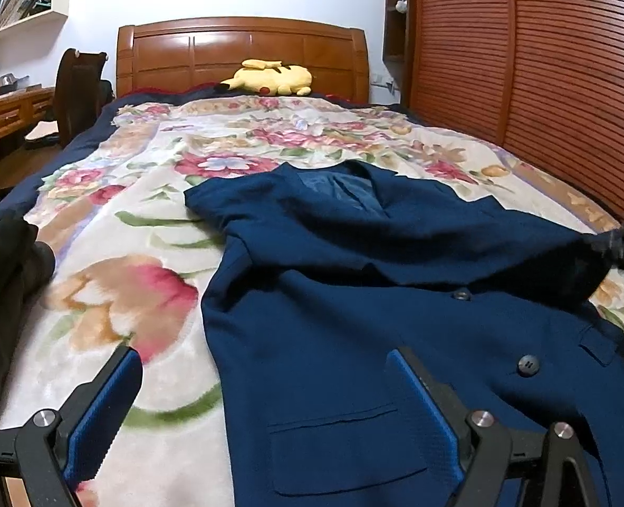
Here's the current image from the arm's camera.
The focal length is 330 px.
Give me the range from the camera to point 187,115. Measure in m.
Depth: 1.113 metres.
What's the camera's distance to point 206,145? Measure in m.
Point 206,145 sits about 0.701 metres away.
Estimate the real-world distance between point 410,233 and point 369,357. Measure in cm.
Just about 13.6 centimetres.
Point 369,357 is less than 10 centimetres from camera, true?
no
